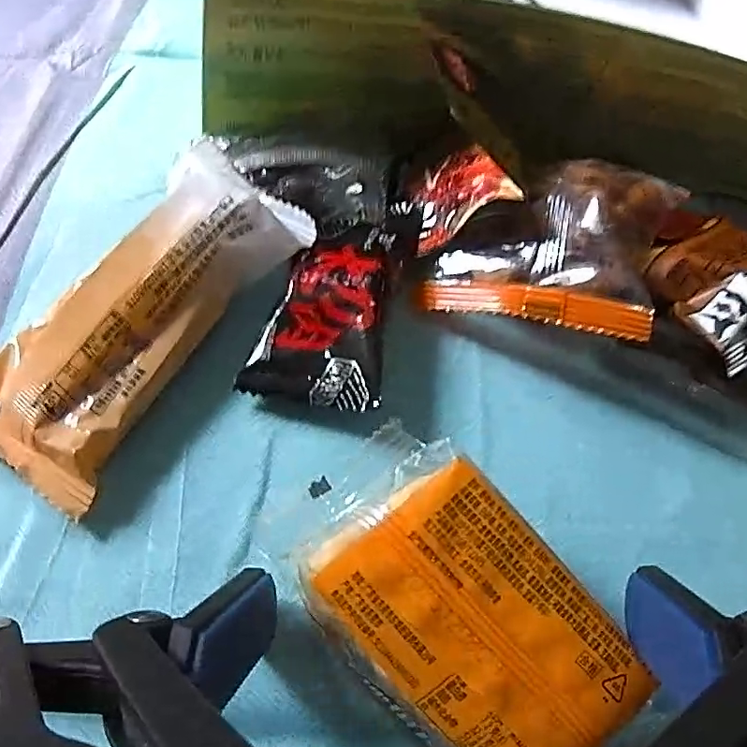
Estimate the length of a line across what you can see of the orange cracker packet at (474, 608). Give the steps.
Physical size: about 4.3 cm
Endpoints: (384, 692), (545, 544)
Size in the image = sqrt((545 - 384)^2 + (692 - 544)^2) = 219 px
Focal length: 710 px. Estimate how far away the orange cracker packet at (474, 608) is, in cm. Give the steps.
Depth = focal length * physical size / size in the image = 710 * 4.3 / 219 = 13.9 cm
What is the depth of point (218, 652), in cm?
10.7
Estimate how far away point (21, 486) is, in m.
0.16
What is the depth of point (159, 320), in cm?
17.3
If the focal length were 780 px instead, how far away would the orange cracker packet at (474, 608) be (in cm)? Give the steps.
Depth = focal length * physical size / size in the image = 780 * 4.3 / 219 = 15.3 cm
